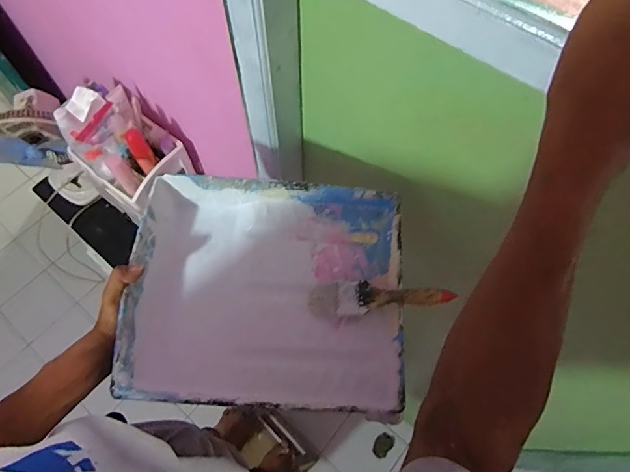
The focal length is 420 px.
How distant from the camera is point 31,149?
1010 mm

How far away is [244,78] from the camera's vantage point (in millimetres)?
617

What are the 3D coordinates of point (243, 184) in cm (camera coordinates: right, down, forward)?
(-10.2, -7.2, 59.7)

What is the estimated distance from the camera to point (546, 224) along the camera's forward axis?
236 millimetres

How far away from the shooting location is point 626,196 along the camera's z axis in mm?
513

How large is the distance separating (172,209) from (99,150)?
43.8cm

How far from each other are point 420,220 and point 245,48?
34.4 cm

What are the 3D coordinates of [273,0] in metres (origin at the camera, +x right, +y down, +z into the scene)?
(-0.049, -0.280, 0.503)

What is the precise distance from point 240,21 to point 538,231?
0.45m

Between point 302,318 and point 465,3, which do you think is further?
point 302,318

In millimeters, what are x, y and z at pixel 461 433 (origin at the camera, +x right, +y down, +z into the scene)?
(99, 135, 288)

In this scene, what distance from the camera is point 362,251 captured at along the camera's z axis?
598 millimetres

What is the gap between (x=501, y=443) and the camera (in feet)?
0.90

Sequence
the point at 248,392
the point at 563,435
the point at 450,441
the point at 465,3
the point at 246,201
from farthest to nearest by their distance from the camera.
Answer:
1. the point at 563,435
2. the point at 246,201
3. the point at 248,392
4. the point at 465,3
5. the point at 450,441

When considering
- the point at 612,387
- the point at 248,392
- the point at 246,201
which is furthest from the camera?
the point at 612,387

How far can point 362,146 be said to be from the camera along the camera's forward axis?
708 mm

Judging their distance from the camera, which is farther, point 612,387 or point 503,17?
point 612,387

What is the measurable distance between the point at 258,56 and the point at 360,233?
278 millimetres

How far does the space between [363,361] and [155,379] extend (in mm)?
268

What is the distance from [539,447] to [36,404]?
1.17 m

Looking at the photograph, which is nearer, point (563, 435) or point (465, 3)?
point (465, 3)

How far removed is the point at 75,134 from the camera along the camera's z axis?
0.89 metres

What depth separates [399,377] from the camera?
51.9 centimetres
